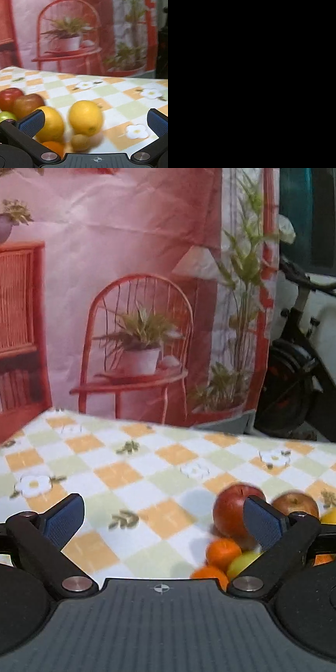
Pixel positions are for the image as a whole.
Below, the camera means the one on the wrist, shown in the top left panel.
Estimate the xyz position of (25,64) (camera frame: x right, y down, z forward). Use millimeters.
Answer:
(-364, -116, 934)

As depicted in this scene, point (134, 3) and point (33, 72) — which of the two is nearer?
point (33, 72)

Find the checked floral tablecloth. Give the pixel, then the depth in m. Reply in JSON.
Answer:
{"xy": [166, 101], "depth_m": 0.309}

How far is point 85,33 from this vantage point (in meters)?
0.985

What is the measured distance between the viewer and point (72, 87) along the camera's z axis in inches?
17.26

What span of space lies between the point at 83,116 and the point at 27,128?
0.127 m

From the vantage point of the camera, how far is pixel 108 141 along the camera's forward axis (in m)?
0.231

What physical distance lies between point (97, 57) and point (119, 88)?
0.698 meters

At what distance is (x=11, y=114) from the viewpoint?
0.259 metres

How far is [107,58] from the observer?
43.24 inches

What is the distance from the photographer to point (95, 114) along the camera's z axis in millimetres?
226

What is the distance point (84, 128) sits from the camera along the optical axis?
220 millimetres

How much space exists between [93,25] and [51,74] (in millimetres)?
578

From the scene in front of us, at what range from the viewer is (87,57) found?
3.437 feet

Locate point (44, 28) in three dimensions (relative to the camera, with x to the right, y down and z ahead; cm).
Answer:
(-24.4, -33.0, 89.3)

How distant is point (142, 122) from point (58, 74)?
14.26 inches

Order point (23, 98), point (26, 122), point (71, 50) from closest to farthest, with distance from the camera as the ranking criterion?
point (26, 122), point (23, 98), point (71, 50)

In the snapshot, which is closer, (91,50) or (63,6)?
(63,6)
